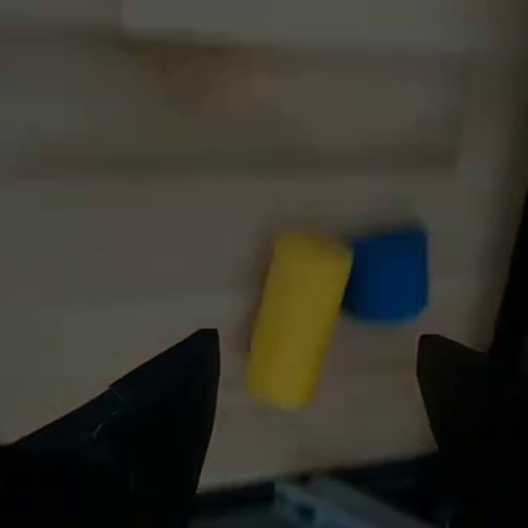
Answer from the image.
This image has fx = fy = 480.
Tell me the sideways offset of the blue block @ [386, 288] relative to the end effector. 3.2 centimetres to the right
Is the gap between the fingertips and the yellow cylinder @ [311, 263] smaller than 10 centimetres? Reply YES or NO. YES
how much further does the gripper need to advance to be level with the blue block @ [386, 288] 8.0 centimetres
